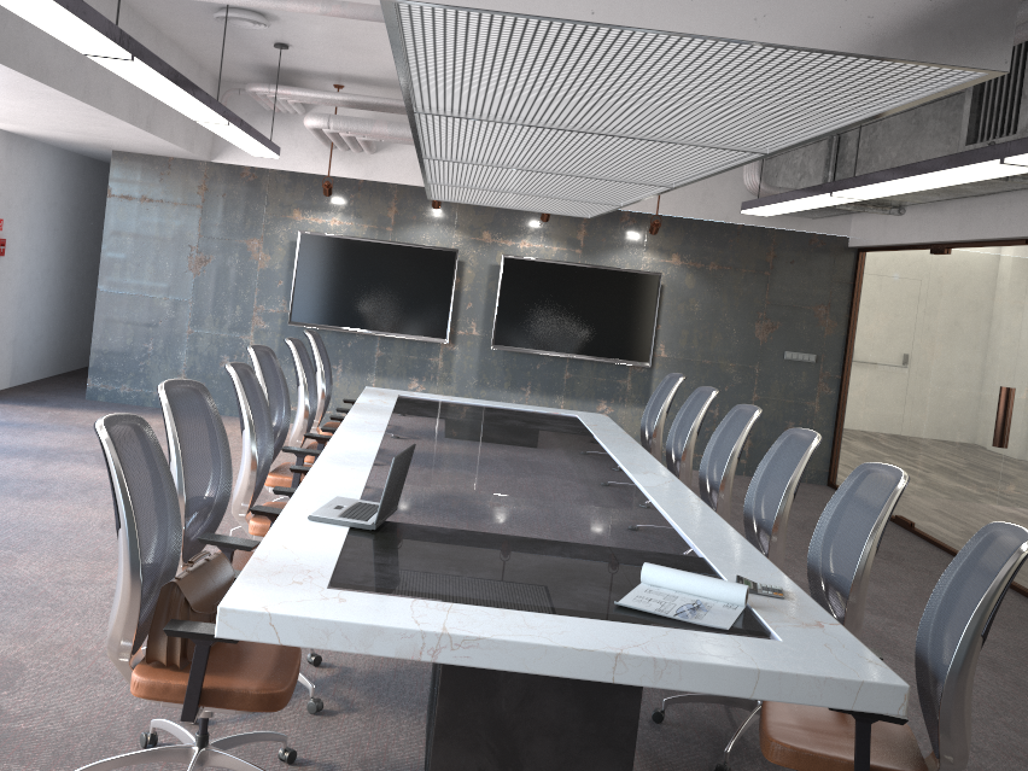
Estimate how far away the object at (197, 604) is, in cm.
332.0
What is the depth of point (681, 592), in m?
3.404
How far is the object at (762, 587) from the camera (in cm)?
371.7
